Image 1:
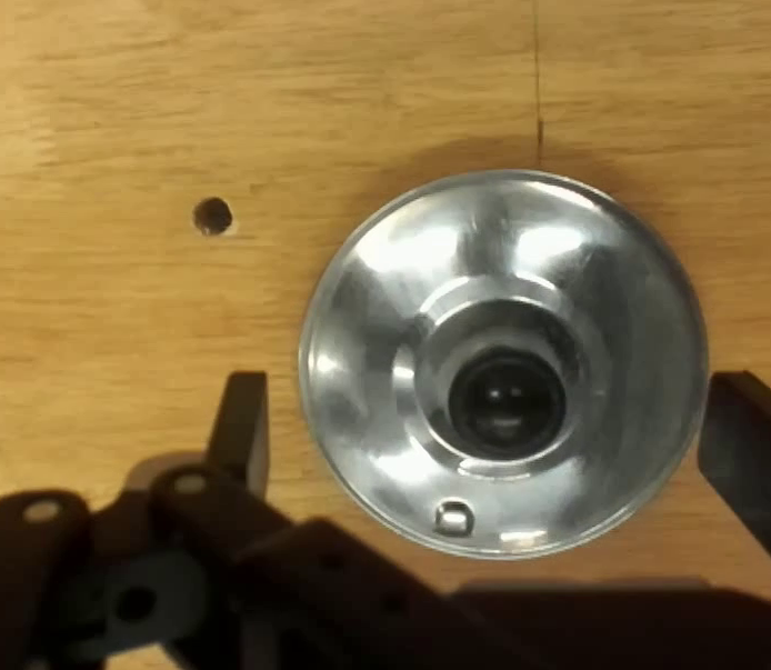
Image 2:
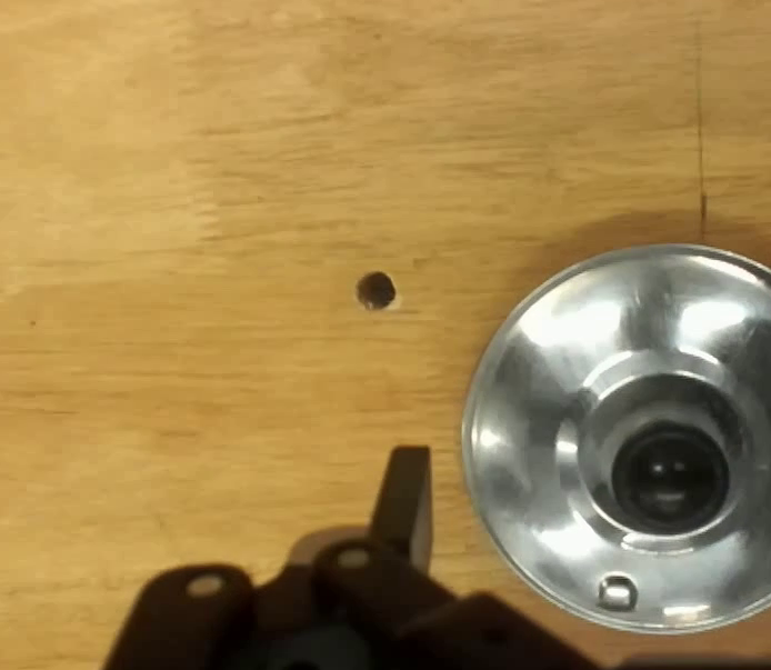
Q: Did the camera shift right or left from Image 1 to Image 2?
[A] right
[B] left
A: [B] left
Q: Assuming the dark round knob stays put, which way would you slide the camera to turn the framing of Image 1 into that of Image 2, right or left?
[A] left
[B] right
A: [A] left
